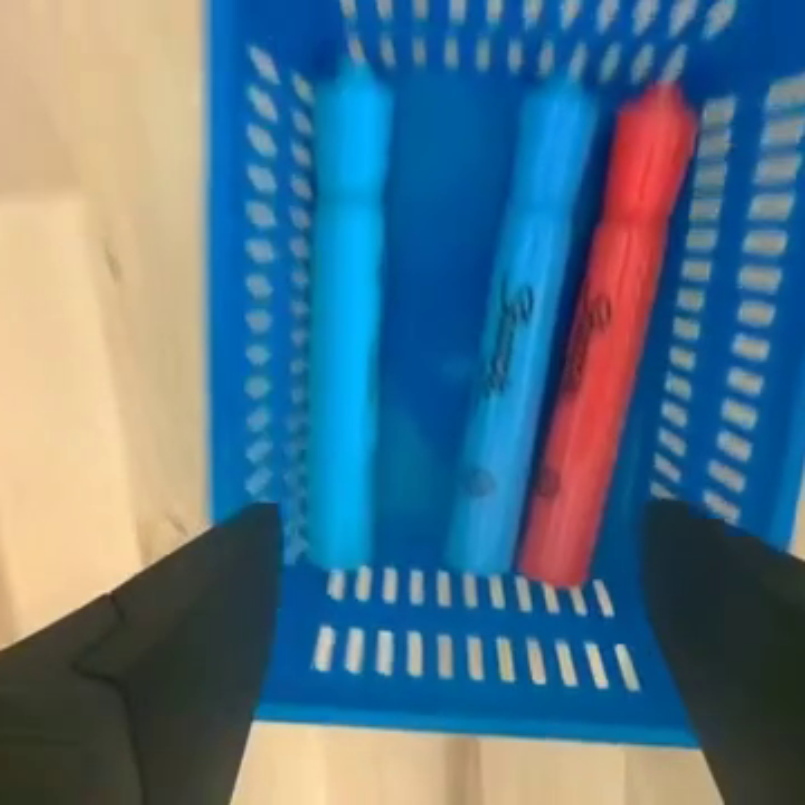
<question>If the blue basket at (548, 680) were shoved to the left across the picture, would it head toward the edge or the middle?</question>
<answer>the middle</answer>
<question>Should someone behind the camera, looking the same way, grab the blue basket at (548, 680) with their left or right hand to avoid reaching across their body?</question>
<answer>right</answer>
